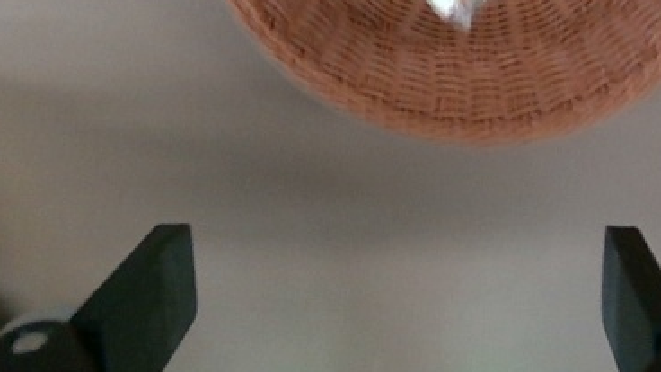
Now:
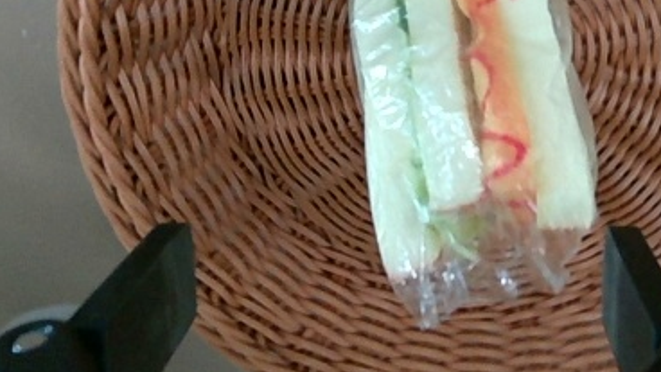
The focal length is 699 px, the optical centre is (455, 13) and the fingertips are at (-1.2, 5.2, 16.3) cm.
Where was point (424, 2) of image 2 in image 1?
out of view
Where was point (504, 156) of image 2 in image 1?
out of view
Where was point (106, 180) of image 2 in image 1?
[255, 24]
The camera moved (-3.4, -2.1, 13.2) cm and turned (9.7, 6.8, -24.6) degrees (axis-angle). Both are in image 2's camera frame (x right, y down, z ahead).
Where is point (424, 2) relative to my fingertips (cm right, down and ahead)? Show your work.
In image 1: out of view, so can't triangulate
Depth ~ 18.0 cm
Right of the camera = (x - centre x) * depth / focal length = (424 - 455) * 18.0 / 699 = -0.8 cm
Down from the camera = (y - centre y) * depth / focal length = (2 - 13) * 18.0 / 699 = -0.3 cm
Offset = (right, down, depth) - fingertips = (-0.8, -0.3, 18.0) - (-1.2, 5.2, 16.3) = (0.4, -5.5, 1.7) cm
Between the fingers? no
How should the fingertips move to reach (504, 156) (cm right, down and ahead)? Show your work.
In image 1: out of view, so can't triangulate
Depth ~ 15.6 cm
Right of the camera = (x - centre x) * depth / focal length = (504 - 455) * 15.6 / 699 = 1.1 cm
Down from the camera = (y - centre y) * depth / focal length = (156 - 13) * 15.6 / 699 = 3.2 cm
Offset = (right, down, depth) - fingertips = (1.1, 3.2, 15.6) - (-1.2, 5.2, 16.3) = (2.3, -2.0, -0.7) cm
Between the fingers? no
